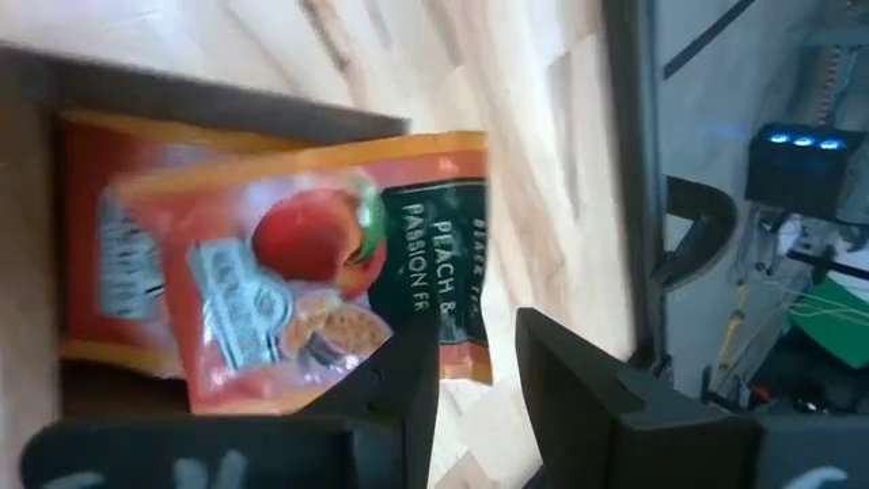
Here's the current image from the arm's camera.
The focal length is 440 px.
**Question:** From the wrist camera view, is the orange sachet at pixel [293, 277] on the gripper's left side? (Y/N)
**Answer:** Y

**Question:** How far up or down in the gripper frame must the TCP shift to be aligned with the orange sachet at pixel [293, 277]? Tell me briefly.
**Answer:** 1.5 centimeters up in the wrist view.

